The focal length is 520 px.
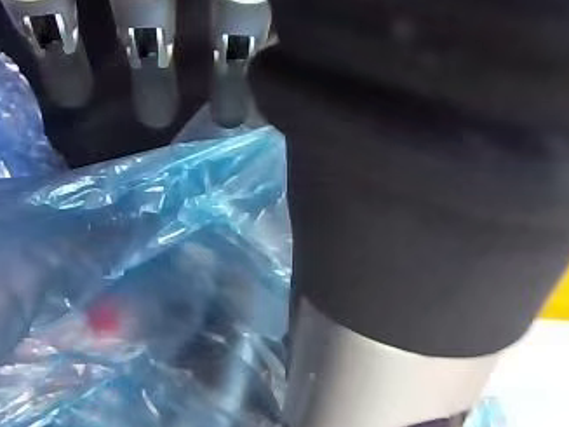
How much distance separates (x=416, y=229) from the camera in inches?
2.57

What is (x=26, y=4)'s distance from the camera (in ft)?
0.405

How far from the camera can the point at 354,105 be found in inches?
2.47

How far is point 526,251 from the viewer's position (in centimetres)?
6.6

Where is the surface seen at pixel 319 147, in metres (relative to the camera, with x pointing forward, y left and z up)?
(0.066, -0.004, 0.008)

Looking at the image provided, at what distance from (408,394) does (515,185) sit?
0.127 ft

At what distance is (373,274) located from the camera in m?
0.071

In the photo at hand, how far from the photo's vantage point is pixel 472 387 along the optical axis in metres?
0.086

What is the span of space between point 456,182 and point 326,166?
1.6cm

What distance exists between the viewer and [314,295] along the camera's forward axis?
0.259 ft

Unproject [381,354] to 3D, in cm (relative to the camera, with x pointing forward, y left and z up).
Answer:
(7.7, -1.4, -2.0)

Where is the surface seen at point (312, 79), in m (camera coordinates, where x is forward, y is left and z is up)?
(0.065, -0.003, 0.017)

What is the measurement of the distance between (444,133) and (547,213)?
1.5cm

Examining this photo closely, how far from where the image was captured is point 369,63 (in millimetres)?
62

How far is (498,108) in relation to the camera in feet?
0.188
